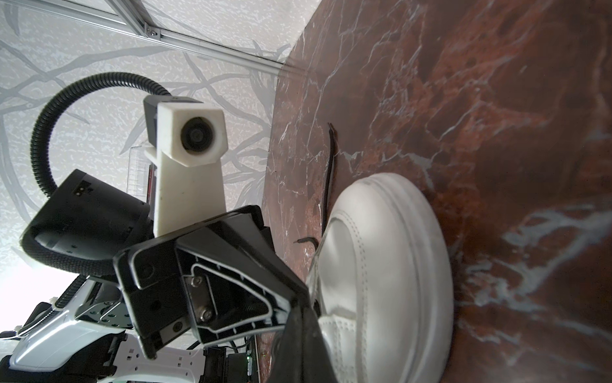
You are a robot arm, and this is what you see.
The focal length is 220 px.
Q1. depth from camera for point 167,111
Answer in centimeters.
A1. Maybe 11.5 cm.

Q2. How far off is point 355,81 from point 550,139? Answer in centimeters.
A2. Somewhere around 16.6 cm.

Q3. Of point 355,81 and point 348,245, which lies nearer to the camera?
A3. Point 348,245, by the look of it.

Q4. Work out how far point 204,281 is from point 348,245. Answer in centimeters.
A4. Best guess: 8.8 cm.

